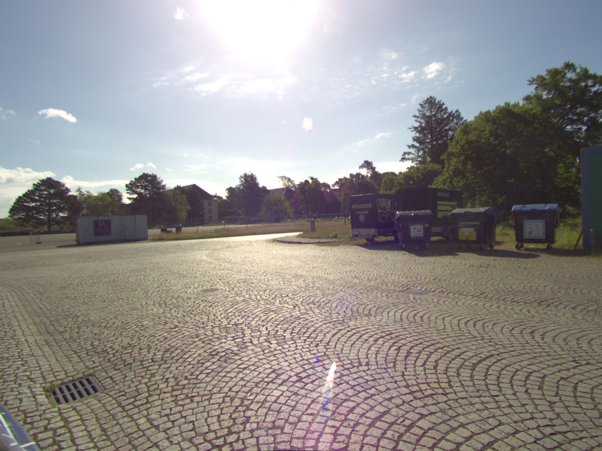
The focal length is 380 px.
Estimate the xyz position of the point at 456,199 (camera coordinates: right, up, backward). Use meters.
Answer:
(7.25, 1.19, -17.61)

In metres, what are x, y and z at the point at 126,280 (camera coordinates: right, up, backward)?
(-4.36, -1.35, -9.30)

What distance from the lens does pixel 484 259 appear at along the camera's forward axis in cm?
1019

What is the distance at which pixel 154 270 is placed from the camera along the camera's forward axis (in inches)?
451

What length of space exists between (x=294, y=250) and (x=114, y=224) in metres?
27.0

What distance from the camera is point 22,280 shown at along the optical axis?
10683 mm

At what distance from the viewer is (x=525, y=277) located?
7.59 metres

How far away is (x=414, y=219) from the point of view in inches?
546

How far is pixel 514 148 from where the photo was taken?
1131 inches

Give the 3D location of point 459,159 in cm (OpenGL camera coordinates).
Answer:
(1355, 546, -3226)

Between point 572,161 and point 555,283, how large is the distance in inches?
1383

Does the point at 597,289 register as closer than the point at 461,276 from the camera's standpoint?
Yes

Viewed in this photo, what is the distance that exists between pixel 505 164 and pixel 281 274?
27.0 m

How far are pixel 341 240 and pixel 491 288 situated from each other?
1299cm

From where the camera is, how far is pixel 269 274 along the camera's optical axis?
947 cm

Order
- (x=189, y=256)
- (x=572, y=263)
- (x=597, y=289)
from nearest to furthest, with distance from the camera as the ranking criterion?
(x=597, y=289)
(x=572, y=263)
(x=189, y=256)

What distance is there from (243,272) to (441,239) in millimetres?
10178

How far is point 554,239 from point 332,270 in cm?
745

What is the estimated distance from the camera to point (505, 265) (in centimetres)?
902

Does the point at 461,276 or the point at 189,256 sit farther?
the point at 189,256

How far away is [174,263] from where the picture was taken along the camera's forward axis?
1312 cm

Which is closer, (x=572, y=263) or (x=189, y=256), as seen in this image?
(x=572, y=263)

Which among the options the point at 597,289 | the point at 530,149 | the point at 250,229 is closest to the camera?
the point at 597,289
